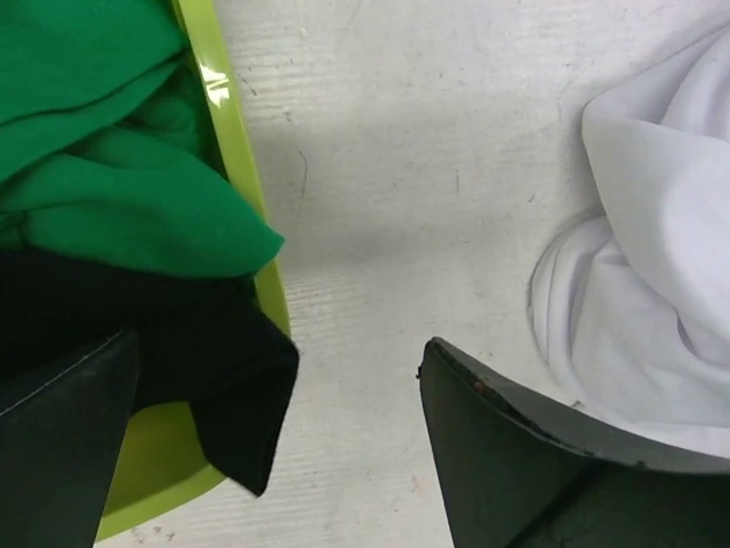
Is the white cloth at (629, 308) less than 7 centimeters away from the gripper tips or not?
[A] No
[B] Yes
[A] No
